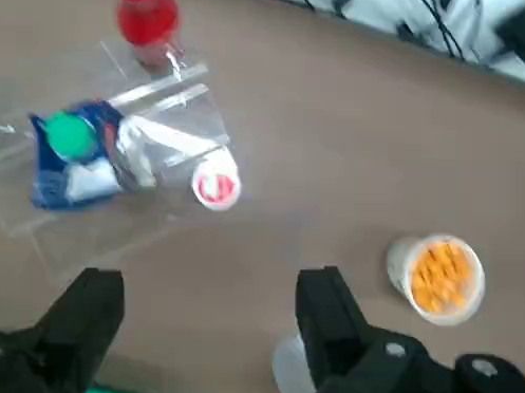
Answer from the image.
Please report the distance between the lens and the green cap. In millimetres, please. No need to be exact.
298 mm
What does the green cap measure across, in millimetres? No need to be exact.
33 mm
